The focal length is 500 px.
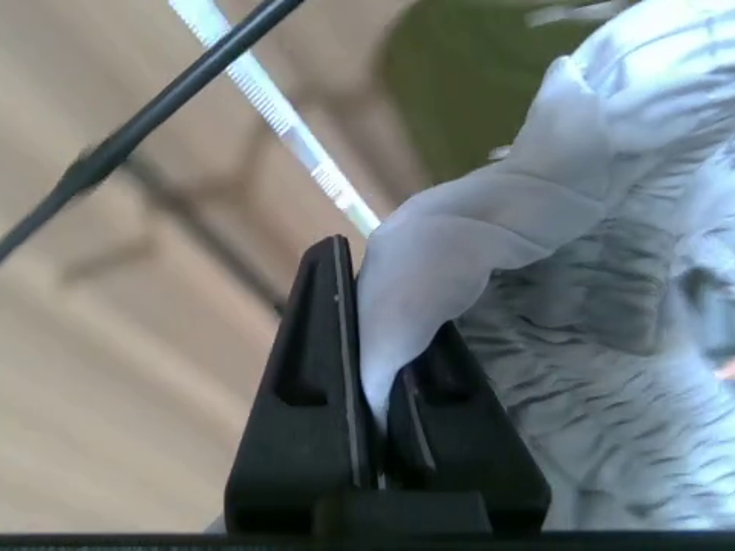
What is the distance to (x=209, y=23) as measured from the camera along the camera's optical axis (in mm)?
522

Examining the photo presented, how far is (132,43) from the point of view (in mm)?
504

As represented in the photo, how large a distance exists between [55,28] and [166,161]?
0.178 metres

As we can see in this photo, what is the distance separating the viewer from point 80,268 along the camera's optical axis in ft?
2.153

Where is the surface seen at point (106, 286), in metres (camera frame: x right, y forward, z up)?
(-0.376, 0.684, -0.016)

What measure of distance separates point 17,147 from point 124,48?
16.9cm

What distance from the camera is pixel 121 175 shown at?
0.596 m

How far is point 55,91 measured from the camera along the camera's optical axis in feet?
1.678

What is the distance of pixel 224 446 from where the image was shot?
981 millimetres

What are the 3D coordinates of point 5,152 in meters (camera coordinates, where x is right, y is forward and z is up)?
(-0.410, 0.523, 0.140)

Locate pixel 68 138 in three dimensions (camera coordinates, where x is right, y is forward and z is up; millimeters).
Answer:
(-344, 539, 158)

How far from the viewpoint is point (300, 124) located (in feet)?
2.094

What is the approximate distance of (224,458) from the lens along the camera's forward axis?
100.6cm

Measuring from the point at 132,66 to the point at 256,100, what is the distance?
0.471ft

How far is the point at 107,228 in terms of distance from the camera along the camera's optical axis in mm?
635

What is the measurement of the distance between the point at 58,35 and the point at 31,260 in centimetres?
30.3
